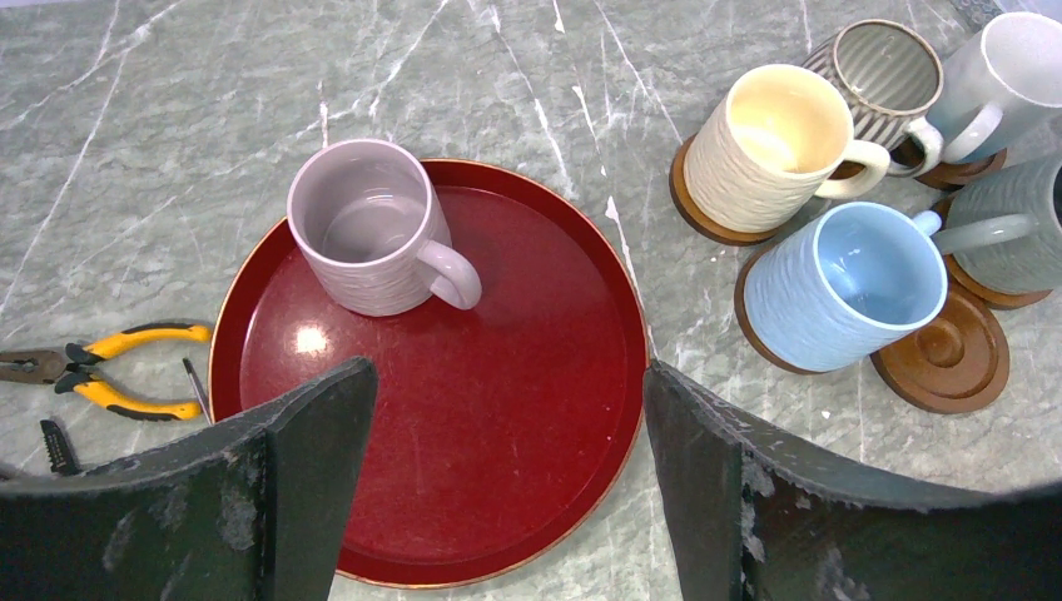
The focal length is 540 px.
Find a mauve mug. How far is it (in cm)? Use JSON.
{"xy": [366, 222], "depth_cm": 42.1}
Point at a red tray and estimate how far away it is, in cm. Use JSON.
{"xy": [506, 420], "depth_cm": 38.6}
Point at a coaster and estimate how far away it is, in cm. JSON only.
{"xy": [735, 238], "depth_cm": 43.5}
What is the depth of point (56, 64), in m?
0.452
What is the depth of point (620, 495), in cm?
38.0
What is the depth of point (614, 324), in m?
0.412
